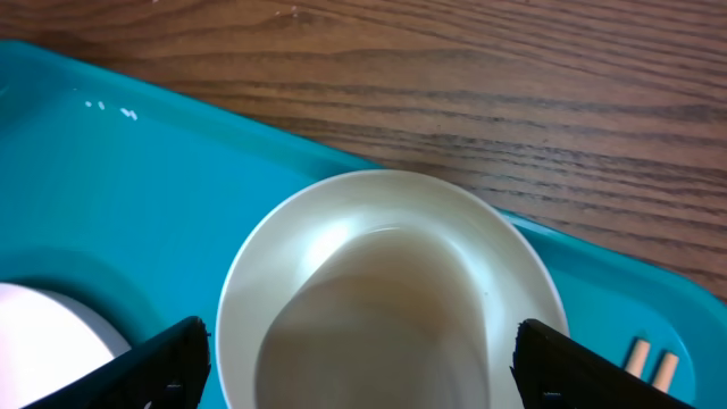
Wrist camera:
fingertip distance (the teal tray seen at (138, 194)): 6 inches
